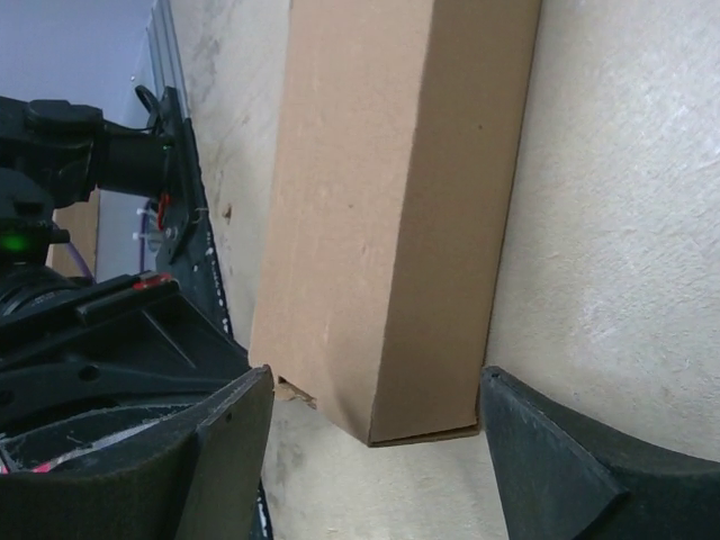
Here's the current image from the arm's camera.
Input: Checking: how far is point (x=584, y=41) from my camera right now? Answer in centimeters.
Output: about 15.3 centimeters
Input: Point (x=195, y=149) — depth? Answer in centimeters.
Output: about 47.5 centimeters
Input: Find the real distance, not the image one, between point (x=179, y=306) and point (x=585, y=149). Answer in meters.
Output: about 0.217 meters
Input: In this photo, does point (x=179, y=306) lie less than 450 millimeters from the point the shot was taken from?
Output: yes
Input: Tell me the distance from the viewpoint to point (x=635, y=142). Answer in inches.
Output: about 5.4 inches
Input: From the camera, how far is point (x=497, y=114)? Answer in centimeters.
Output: about 16.0 centimeters
